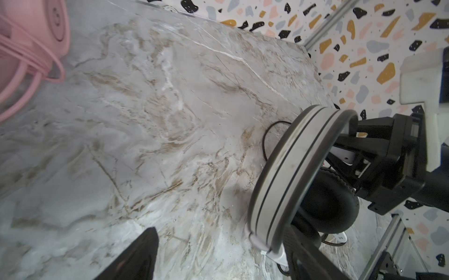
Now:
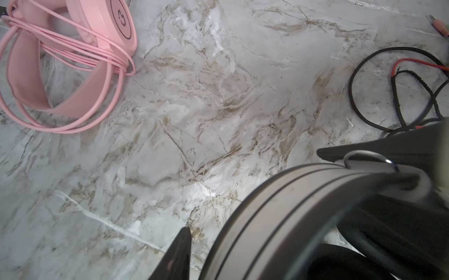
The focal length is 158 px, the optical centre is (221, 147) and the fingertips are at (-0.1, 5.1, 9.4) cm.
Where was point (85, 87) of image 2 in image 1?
out of view
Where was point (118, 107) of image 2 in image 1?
[20, 116]
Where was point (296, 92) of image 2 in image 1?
[230, 138]
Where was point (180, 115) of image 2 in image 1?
[118, 141]
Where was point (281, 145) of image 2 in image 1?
[217, 182]
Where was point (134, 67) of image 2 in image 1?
[63, 74]
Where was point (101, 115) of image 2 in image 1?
out of view
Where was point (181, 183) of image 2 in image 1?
[108, 223]
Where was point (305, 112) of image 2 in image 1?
[235, 156]
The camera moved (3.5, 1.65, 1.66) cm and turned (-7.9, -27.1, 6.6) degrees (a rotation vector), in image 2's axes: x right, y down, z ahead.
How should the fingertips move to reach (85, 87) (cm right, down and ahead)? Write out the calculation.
Match in image 1: out of view, so can't triangulate
Depth by eye ≈ 22.1 cm
Right of the camera ≈ -19.1 cm
Down from the camera ≈ -7.9 cm
From the fingertips = (right, down, depth) − fingertips = (-19.1, -7.9, 22.1) − (-0.1, 5.1, 9.4) = (-19.0, -13.0, 12.7) cm
Between the fingers? no
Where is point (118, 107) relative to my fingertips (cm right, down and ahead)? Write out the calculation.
Match in image 1: (20, 116)
Lens distortion: small
Corrected for the turn = (20, 116) rotated by (7.9, 27.1, -6.6) degrees = (144, 119)
Parallax in x = 144 − 118 = 26 px
Pixels from centre = 144 − 221 = -77 px
Depth = (focal length × move right − pixels from centre × move ahead) ÷ parallax = (158 × 3.5 − (-77) × 1.66) ÷ 26 = (553 − (-127.82)) ÷ 26 = 680.82 ÷ 26 = 26.2 cm
Right of the camera ≈ -17.1 cm
Down from the camera ≈ -6.3 cm
From the fingertips = (right, down, depth) − fingertips = (-17.1, -6.3, 26.2) − (-0.1, 5.1, 9.4) = (-17.0, -11.4, 16.8) cm
Between the fingers? no
